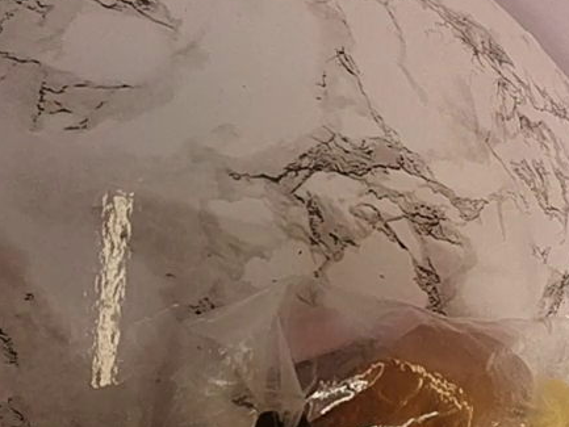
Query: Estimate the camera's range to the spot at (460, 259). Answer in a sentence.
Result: From the lens, the spot at (460, 259) is about 20.4 centimeters away.
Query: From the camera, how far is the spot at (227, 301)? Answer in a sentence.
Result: The camera is separated from the spot at (227, 301) by 12.9 centimeters.
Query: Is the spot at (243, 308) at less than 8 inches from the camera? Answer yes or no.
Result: Yes.
